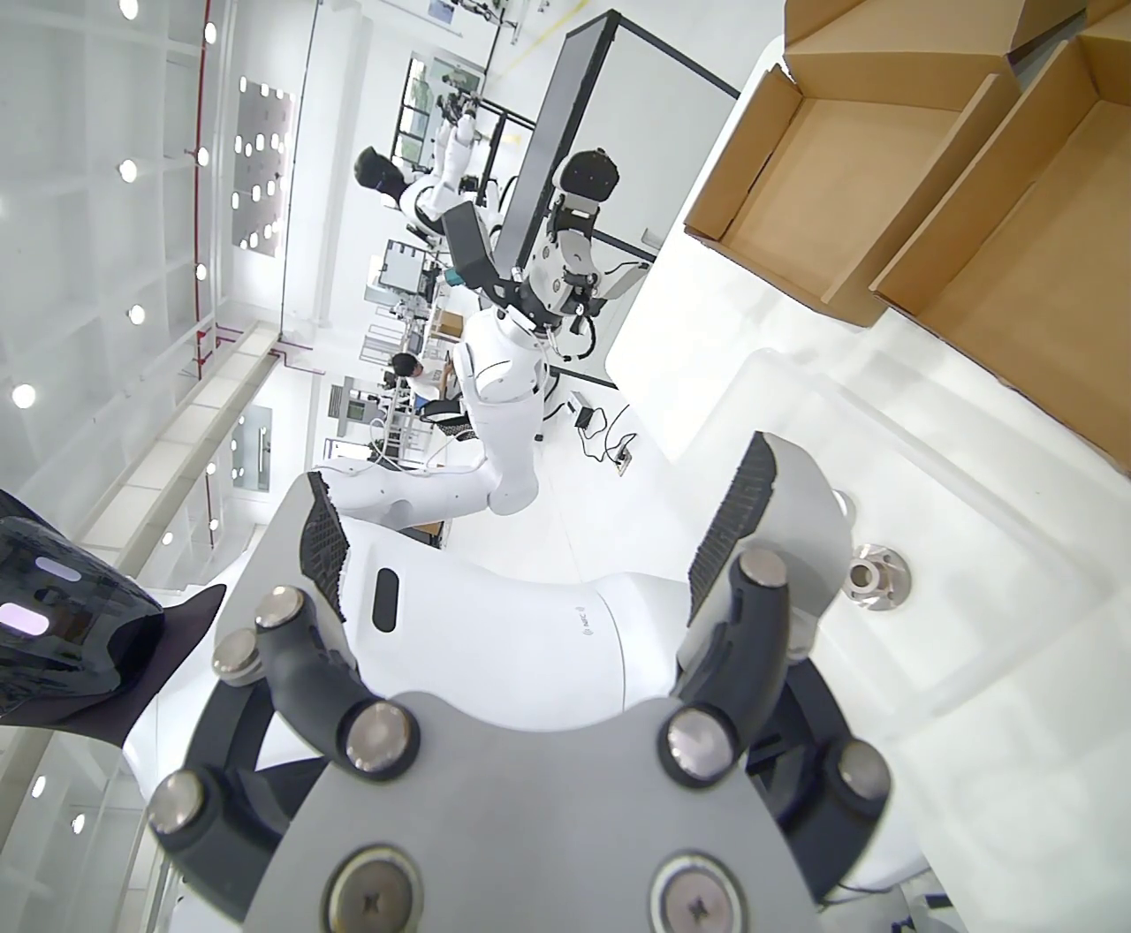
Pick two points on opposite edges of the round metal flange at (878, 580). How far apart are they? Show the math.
Real span ≈ 5.4 cm
Endpoints: (869, 609), (890, 548)
Apparent span = √((890 - 869)² + (609 - 548)²) = 65 px
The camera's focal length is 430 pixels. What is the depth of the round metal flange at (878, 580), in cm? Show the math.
Distance = focal length · real span / apparent span = 430 · 5.4 / 65 = 35.7 cm
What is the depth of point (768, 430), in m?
0.478
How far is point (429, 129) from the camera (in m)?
3.936
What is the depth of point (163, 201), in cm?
358.4
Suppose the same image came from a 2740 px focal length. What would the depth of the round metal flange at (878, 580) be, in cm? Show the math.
Distance = focal length · real span / apparent span = 2740 · 5.4 / 65 = 227.6 cm
